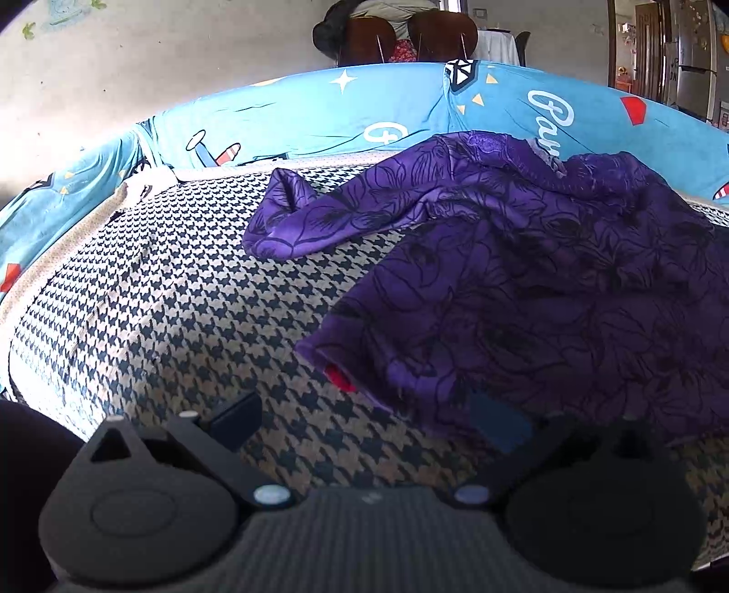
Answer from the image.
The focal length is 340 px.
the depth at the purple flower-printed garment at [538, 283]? 25.7 centimeters
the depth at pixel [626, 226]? 28.5 centimeters
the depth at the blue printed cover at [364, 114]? 51.7 centimeters
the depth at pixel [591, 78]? 258.6 centimeters
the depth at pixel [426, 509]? 5.6 centimeters
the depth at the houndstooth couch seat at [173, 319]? 29.5 centimeters
